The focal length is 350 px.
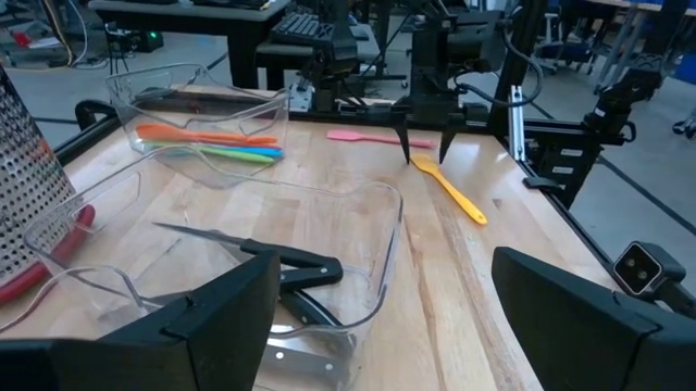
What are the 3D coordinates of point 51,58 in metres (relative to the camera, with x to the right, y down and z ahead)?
(-2.985, -1.414, 3.480)

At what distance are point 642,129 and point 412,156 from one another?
12.050ft

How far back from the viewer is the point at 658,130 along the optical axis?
321.1cm

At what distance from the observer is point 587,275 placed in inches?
15.53

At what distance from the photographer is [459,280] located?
0.373m

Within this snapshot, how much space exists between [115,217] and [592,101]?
171.43 inches

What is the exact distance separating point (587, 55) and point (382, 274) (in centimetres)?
541.8

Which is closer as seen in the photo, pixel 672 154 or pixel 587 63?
pixel 672 154

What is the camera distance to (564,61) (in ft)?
15.017

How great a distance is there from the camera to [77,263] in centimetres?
35.0

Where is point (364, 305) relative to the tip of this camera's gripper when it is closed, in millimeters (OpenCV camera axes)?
(3, 82, 226)

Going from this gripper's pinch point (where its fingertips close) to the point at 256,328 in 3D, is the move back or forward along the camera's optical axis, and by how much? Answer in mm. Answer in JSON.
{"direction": "back", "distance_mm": 23}

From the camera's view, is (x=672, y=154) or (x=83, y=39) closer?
(x=672, y=154)

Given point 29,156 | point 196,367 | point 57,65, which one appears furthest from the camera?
point 57,65

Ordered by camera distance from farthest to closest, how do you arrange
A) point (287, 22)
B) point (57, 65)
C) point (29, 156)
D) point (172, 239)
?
point (57, 65)
point (287, 22)
point (172, 239)
point (29, 156)

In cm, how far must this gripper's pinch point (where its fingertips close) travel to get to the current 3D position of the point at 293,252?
25.1

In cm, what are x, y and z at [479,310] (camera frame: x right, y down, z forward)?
(12.5, 10.8, 34.2)

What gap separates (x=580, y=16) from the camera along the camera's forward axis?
4323 mm

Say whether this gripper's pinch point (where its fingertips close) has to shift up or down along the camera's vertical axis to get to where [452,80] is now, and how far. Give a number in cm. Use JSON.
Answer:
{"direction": "up", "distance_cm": 18.9}

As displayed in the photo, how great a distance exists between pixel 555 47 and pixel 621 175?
2813 millimetres

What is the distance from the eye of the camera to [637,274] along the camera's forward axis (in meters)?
0.362

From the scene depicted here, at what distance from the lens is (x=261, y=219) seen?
43.3cm

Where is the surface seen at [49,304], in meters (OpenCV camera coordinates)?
(-0.266, 0.093, 0.307)

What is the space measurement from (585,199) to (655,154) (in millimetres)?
1206

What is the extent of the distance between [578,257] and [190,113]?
0.693m

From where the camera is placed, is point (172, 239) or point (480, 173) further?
point (480, 173)

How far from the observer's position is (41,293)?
31.6 cm
